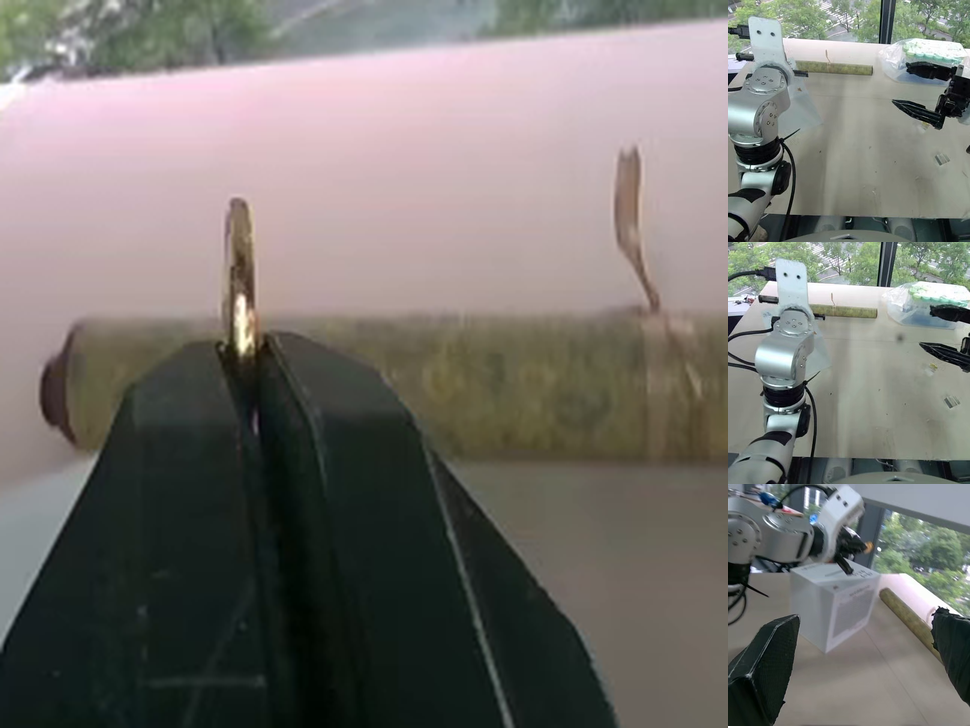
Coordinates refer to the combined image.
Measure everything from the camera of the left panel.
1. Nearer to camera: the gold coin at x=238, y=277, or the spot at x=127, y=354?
the gold coin at x=238, y=277
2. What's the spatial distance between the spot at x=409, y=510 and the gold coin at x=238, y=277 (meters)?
0.05 meters
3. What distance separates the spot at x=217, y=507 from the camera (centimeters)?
7 centimeters
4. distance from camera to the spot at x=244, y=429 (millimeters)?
81 millimeters
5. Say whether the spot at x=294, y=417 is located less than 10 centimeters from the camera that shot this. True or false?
true
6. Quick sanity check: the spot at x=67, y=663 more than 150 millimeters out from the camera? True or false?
false
